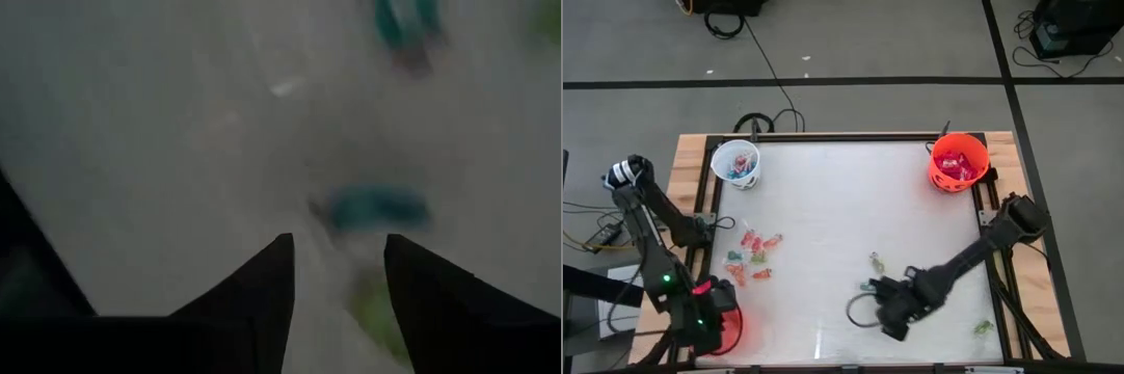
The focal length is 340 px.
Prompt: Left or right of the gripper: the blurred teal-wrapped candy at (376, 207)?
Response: right

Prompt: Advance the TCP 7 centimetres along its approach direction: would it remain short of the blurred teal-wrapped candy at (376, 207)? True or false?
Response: false

